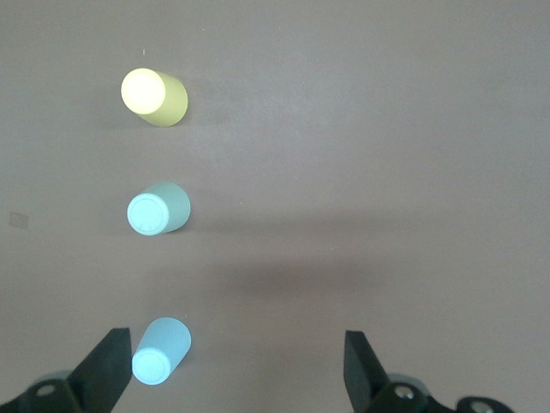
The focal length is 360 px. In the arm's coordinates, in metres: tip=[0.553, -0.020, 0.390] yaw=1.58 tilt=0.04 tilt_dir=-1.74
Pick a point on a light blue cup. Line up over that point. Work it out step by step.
Light blue cup: pixel (160, 210)
Where the gripper would land: (267, 218)
Error right in the picture ≈ -0.136 m
Error up in the picture ≈ 0.022 m
Picture right, in the arm's axes = (cos(yaw), sin(yaw)) = (cos(1.58), sin(1.58)) = (-0.009, 1.000)
Picture up, in the arm's axes = (-sin(yaw), cos(yaw)) = (-1.000, -0.009)
Move = error right · picture right + error up · picture up = -0.136 · (-0.009, 1.000) + 0.022 · (-1.000, -0.009) = (-0.021, -0.136) m
New position = tip + move = (0.553, -0.020) + (-0.021, -0.136) = (0.532, -0.156) m
Length of the move = √((-0.021)² + (-0.136)²) = 0.138 m
Lined up before moving (within 0.02 m)? 0.138 ≥ 0.02, so no
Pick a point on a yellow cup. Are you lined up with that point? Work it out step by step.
Yellow cup: pixel (154, 95)
Where the gripper would land: (267, 218)
Error right in the picture ≈ -0.137 m
Error up in the picture ≈ 0.168 m
Picture right, in the arm's axes = (cos(yaw), sin(yaw)) = (cos(1.58), sin(1.58)) = (-0.009, 1.000)
Picture up, in the arm's axes = (-sin(yaw), cos(yaw)) = (-1.000, -0.009)
Move = error right · picture right + error up · picture up = -0.137 · (-0.009, 1.000) + 0.168 · (-1.000, -0.009) = (-0.167, -0.139) m
New position = tip + move = (0.553, -0.020) + (-0.167, -0.139) = (0.386, -0.159) m
Length of the move = √((-0.167)² + (-0.139)²) = 0.217 m
Lined up (within 0.02 m)? 0.217 ≥ 0.02, so no
